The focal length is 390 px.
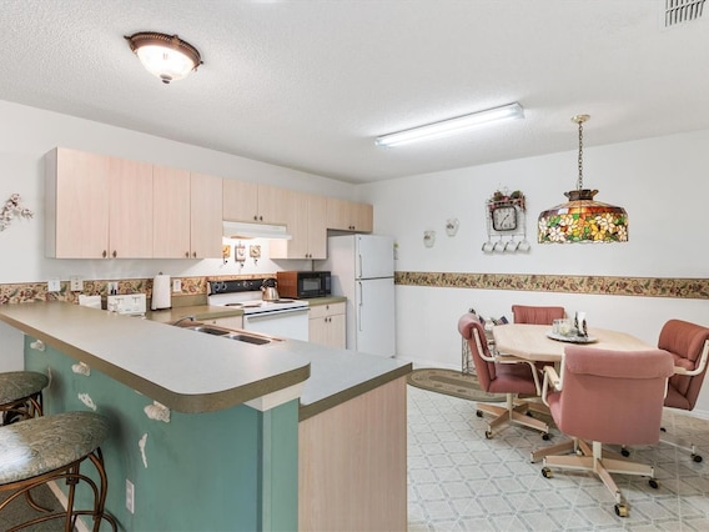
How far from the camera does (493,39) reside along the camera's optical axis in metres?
2.00

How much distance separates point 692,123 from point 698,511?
2.95 metres

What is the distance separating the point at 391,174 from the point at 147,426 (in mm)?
4249

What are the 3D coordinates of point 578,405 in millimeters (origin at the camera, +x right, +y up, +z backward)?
(1274, -790, -2136)

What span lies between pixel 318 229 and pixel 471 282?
201 cm

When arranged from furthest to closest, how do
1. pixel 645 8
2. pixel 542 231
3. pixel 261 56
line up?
pixel 542 231
pixel 261 56
pixel 645 8

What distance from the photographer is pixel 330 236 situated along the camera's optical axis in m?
5.30

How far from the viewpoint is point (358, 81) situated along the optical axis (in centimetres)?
251

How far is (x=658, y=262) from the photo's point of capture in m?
3.53

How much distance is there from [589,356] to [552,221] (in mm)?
1020

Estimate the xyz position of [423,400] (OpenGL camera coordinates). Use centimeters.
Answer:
(70, -134, -382)

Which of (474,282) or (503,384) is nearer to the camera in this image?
(503,384)

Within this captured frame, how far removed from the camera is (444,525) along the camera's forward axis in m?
2.04

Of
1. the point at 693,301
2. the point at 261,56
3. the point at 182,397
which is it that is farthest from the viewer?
the point at 693,301

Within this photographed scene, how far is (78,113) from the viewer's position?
3143 millimetres

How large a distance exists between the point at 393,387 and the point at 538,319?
2717 millimetres

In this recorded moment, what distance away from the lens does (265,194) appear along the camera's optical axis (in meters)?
4.28

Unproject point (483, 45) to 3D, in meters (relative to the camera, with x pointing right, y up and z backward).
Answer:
(0.70, 1.20, -2.07)

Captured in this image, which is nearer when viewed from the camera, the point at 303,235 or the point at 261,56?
the point at 261,56

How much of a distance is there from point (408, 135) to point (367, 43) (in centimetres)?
141

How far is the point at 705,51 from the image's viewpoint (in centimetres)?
206

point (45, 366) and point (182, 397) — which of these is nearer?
point (182, 397)

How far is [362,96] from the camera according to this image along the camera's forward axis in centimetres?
273
